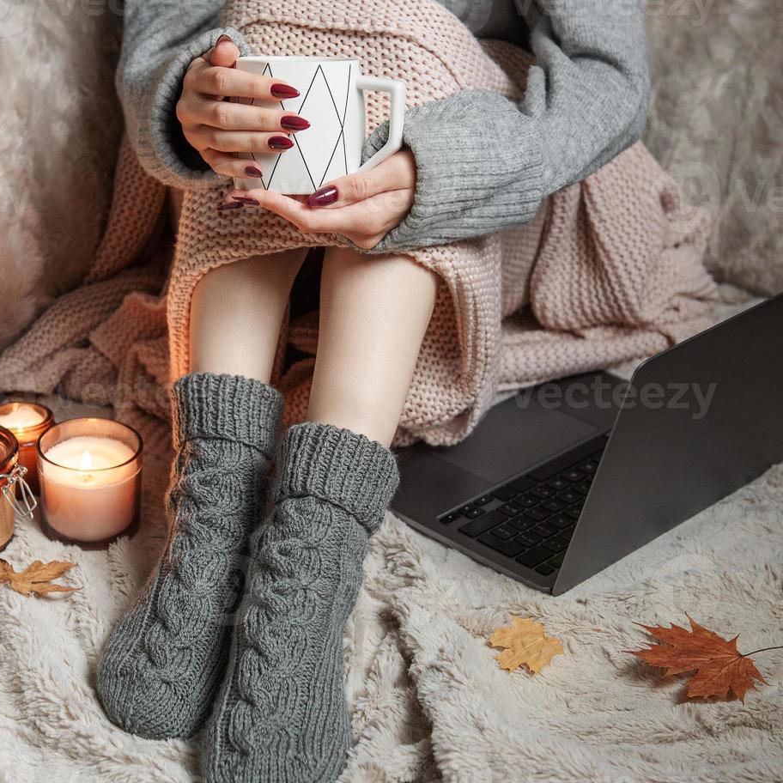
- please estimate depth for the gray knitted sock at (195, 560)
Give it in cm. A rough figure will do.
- 114 centimetres
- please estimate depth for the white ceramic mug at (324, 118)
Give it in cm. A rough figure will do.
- 107 centimetres
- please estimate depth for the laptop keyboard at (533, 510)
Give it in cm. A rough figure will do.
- 130 centimetres
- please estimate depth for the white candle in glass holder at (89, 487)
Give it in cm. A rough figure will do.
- 123 centimetres
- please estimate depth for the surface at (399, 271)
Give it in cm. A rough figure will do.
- 119 centimetres
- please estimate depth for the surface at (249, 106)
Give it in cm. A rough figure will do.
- 109 centimetres
